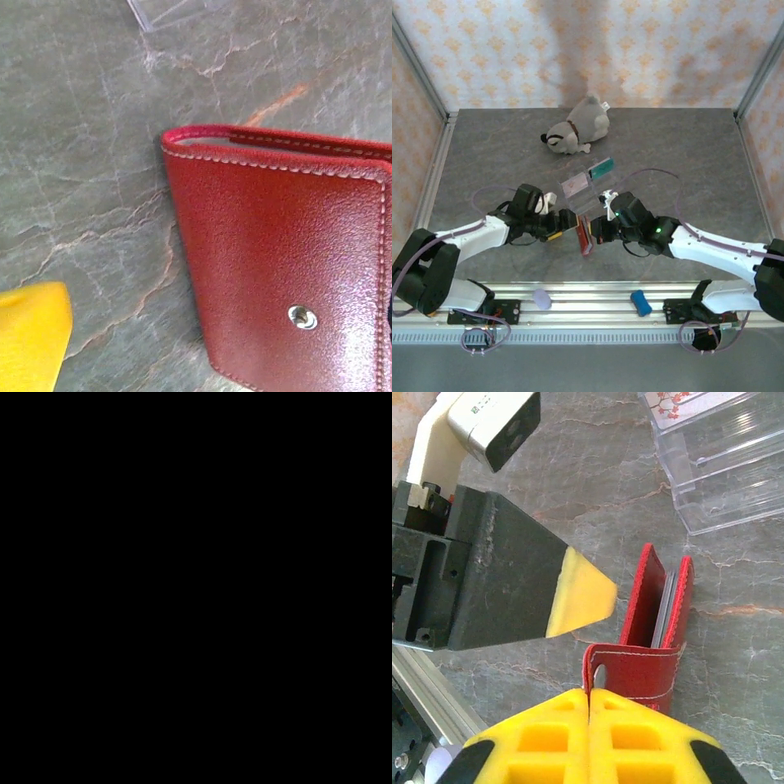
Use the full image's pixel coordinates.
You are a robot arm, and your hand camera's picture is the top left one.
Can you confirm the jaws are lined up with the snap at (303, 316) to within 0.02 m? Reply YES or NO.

NO

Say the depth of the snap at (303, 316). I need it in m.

0.125

